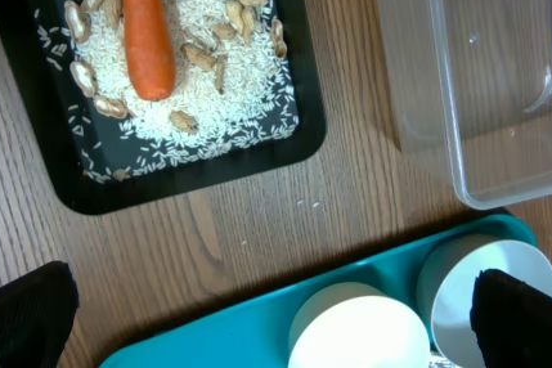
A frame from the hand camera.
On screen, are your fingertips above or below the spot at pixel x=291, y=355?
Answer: The fingertips appear above the spot at pixel x=291, y=355 in the picture.
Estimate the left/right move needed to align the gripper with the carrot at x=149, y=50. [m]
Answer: Relative to the jaws, the side-to-side position of the carrot at x=149, y=50 is 0.081 meters to the left.
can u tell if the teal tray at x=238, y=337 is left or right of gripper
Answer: Relative to the gripper, the teal tray at x=238, y=337 is on the left.
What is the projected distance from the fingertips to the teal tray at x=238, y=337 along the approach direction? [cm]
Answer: The fingertips would draw level with the teal tray at x=238, y=337 after a forward move of 17.2 centimeters.
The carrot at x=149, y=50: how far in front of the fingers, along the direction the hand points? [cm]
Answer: The carrot at x=149, y=50 lies ahead of the gripper tips, along the gripper axis, by 19.4 centimeters.
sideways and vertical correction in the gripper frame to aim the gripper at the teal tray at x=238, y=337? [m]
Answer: The sideways and vertical offset from the gripper's axis to the teal tray at x=238, y=337 is 0.031 meters to the left and 0.236 meters down.
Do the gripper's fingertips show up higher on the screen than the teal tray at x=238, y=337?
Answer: Yes.
